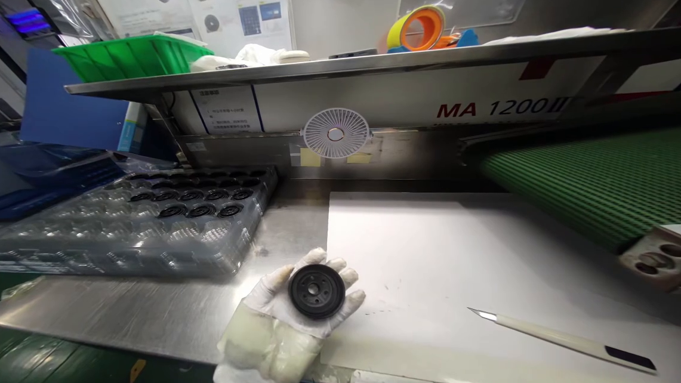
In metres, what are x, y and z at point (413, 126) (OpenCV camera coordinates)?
(0.230, -0.279, 0.639)

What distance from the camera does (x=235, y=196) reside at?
460mm

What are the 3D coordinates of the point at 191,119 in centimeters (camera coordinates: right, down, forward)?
(-52.0, -33.4, 55.0)

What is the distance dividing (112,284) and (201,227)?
19.7 centimetres

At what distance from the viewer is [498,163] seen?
401mm

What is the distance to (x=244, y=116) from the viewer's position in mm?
562

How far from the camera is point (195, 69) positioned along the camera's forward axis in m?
0.295

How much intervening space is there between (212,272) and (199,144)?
0.546 metres

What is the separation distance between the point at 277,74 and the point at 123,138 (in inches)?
20.76

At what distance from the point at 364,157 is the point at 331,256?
40.1cm

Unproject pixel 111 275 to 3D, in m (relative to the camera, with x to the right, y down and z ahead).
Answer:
(-0.455, 0.224, 0.309)

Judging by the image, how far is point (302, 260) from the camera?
0.809ft

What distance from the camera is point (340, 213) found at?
511 mm

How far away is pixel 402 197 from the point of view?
596 mm

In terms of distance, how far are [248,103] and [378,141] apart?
442 mm

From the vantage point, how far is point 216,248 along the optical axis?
300mm

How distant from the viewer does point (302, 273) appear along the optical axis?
22.9cm

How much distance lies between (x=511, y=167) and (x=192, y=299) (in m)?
0.616
